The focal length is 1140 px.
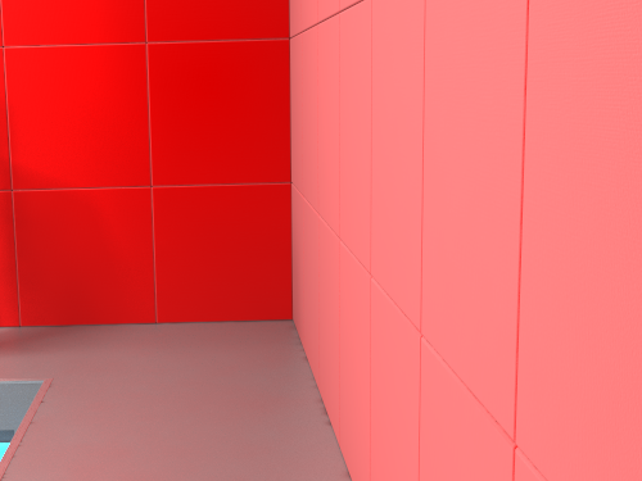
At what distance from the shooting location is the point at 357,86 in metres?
2.26

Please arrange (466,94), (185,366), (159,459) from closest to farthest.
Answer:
(466,94)
(159,459)
(185,366)

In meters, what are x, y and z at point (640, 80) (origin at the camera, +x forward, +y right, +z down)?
(0.81, 0.21, -0.11)

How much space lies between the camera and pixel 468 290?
133cm

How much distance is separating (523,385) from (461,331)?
266 mm

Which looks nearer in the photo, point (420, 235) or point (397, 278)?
point (420, 235)

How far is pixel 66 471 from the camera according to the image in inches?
99.0

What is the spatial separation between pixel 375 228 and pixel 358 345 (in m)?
0.35

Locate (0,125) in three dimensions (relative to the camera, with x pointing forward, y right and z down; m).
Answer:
(3.96, -1.13, -0.41)

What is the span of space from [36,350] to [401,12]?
2.32m

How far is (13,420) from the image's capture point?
130 inches

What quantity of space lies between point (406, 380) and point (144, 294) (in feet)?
8.08

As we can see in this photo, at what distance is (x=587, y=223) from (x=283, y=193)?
320 cm

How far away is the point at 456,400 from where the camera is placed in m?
1.40

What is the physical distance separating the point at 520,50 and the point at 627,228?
32 cm

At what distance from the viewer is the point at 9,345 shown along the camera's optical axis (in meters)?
3.77

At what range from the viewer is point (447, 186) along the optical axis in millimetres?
1437

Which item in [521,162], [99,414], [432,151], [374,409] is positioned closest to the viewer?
[521,162]

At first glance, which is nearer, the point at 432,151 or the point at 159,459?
the point at 432,151

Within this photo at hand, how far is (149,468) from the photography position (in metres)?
2.54

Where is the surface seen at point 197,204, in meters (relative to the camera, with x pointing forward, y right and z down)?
(4.07, -0.44, -0.13)

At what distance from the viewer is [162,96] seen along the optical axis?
4.01 meters
